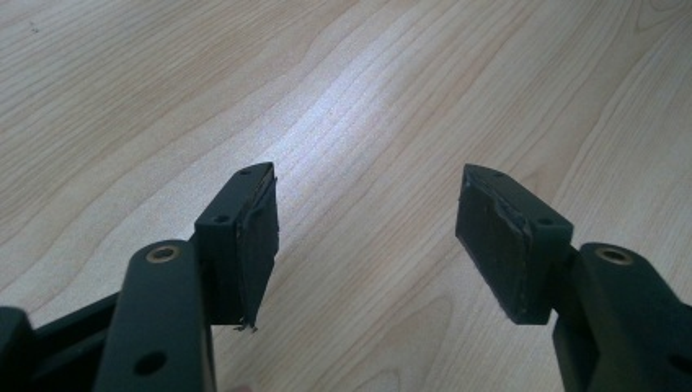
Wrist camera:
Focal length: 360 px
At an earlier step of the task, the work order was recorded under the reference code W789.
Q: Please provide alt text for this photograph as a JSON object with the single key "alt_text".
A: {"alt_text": "An open two-fingered robotic gripper above a bare surface with a wood-grain pattern."}
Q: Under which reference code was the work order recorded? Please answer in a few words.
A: Reference code W789
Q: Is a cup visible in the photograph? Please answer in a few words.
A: No, there is no cup.
Q: What depth would a depth sensor at the camera report for the counter at x=123, y=98? Roughly is fine.
A: Along the camera's viewing axis, the counter at x=123, y=98 is 15 cm out.
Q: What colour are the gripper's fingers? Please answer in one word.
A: Black
